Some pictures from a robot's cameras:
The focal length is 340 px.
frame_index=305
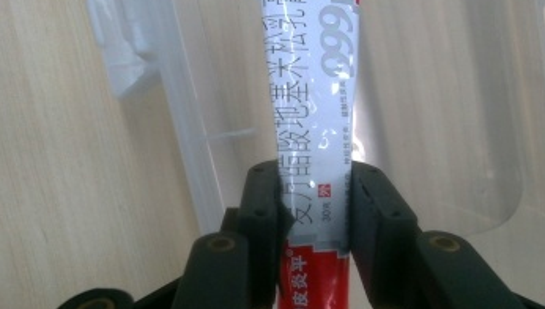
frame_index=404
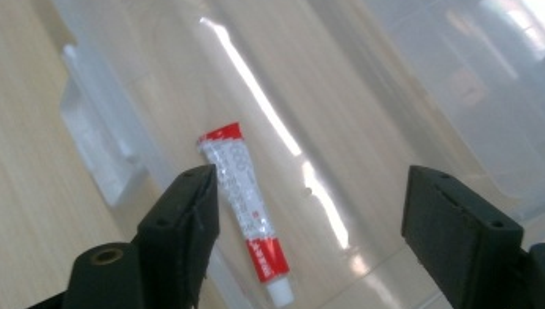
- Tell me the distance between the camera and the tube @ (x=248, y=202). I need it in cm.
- 23.1 centimetres
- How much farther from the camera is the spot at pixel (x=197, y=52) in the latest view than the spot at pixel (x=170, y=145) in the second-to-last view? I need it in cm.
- 6.5 centimetres
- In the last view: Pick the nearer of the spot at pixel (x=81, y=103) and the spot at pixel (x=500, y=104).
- The spot at pixel (x=81, y=103)
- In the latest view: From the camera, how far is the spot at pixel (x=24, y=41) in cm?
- 26.6 centimetres
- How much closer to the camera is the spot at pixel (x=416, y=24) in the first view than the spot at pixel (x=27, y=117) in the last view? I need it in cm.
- 4.5 centimetres
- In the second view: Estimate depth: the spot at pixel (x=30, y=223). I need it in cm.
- 23.4 centimetres
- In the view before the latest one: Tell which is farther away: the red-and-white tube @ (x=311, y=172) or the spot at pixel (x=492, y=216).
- The spot at pixel (x=492, y=216)
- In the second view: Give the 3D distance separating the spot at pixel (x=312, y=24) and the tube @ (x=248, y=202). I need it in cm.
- 15.8 centimetres
